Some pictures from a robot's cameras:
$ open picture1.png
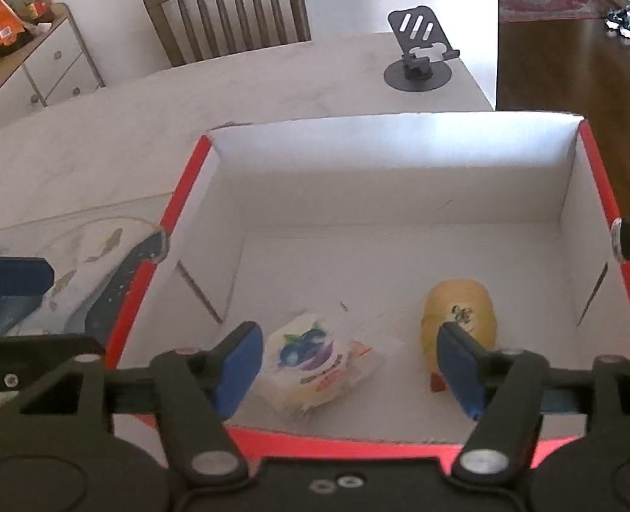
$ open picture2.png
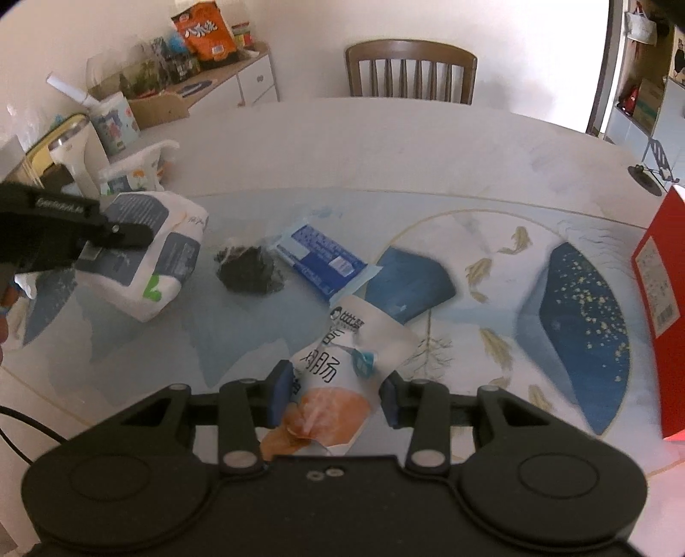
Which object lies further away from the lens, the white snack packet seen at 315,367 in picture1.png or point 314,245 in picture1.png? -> point 314,245 in picture1.png
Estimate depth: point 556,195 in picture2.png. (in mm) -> 308 millimetres
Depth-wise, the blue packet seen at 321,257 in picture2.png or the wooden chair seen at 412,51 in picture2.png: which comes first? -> the blue packet
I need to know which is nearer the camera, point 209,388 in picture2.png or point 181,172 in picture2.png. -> point 209,388 in picture2.png
